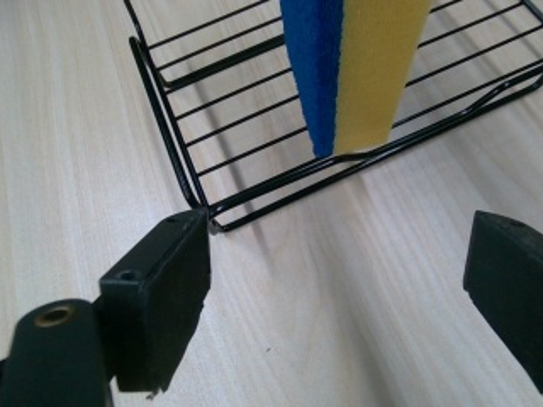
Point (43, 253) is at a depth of 22 cm.
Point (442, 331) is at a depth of 16 cm.
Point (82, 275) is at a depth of 21 cm.
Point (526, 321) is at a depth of 7 cm.
